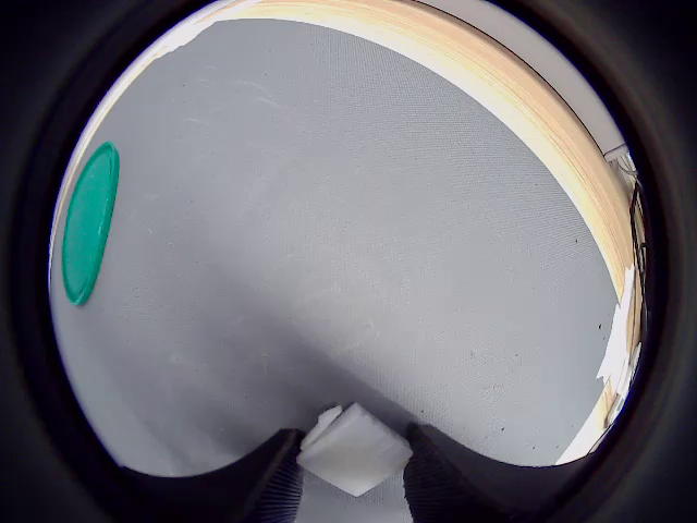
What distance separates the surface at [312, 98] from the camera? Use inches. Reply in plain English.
Around 3.4 inches.

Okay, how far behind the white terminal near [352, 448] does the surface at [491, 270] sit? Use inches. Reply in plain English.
Something like 0.8 inches.

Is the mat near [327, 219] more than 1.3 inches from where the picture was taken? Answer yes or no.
Yes

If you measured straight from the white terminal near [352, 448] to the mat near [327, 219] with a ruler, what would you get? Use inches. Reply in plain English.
Roughly 2.4 inches in a straight line.

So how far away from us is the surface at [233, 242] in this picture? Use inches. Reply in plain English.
The depth is 3.2 inches.

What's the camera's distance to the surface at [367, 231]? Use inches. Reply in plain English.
Close to 3.2 inches.

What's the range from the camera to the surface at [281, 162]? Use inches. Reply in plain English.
I'd say 3.3 inches.

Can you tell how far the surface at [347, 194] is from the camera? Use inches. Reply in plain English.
Maybe 3.3 inches.

